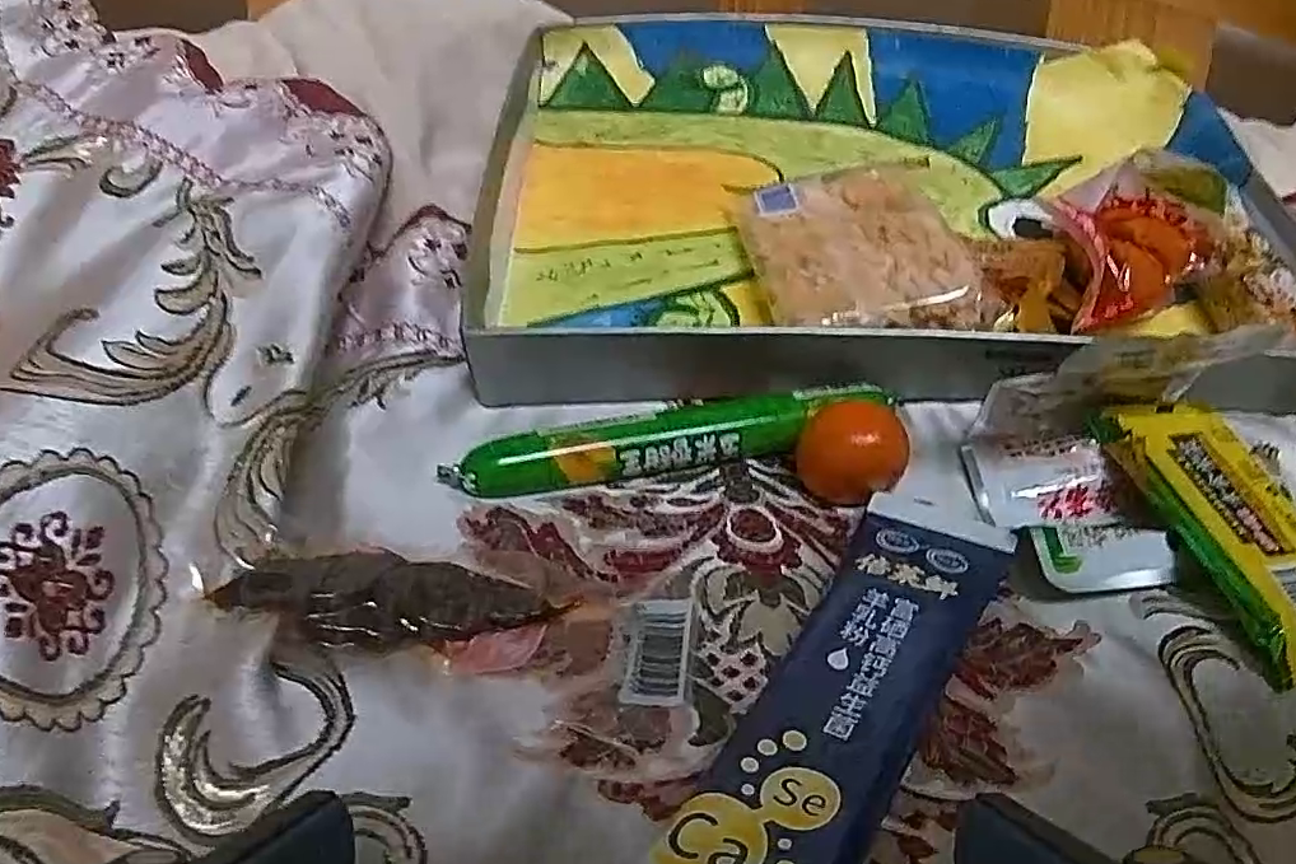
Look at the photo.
### If rows were numbered upward starting from the bottom edge, which of the green sausage located at (670, 448) or the blue sachet located at (803, 747) would be in a lower-numbered row?
the blue sachet

### Sliding a ruler held flat across the picture from its bottom edge upward, which of the blue sachet located at (803, 747) or the orange ball located at (851, 451) does the ruler reach first?
the blue sachet

